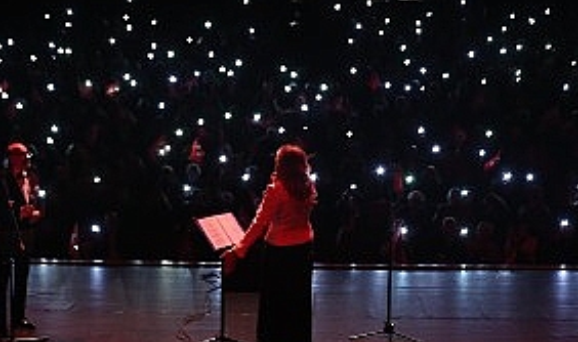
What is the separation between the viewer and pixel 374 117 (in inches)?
542

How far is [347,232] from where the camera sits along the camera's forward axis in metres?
10.5

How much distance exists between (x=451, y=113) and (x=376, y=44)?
649 cm

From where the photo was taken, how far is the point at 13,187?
288 inches

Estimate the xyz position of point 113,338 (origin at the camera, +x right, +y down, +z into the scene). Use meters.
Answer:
(-1.33, 1.27, 7.76)

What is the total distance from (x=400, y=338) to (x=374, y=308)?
965mm

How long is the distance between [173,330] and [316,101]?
7.99m

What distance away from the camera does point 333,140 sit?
41.4 ft

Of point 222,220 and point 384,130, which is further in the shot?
point 384,130

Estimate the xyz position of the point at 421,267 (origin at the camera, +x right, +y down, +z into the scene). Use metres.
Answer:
(1.35, 0.98, 10.40)

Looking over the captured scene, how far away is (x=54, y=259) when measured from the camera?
10860mm

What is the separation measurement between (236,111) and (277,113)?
4.33 feet

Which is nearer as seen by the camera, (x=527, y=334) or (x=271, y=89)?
(x=527, y=334)

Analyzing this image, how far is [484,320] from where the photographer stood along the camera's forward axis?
8338 millimetres

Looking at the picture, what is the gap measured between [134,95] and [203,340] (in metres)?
9.03

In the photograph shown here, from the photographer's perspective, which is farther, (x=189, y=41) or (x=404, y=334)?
(x=189, y=41)

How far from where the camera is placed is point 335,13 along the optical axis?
70.8 feet

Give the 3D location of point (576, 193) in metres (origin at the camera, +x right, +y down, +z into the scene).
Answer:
(3.24, 0.25, 11.37)

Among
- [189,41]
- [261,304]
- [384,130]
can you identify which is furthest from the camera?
[189,41]

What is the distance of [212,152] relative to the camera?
12.3m

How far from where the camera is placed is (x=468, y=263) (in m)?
10.5

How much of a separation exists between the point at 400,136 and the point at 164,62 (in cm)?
666

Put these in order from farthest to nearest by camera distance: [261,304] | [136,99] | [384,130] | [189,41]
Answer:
[189,41], [136,99], [384,130], [261,304]
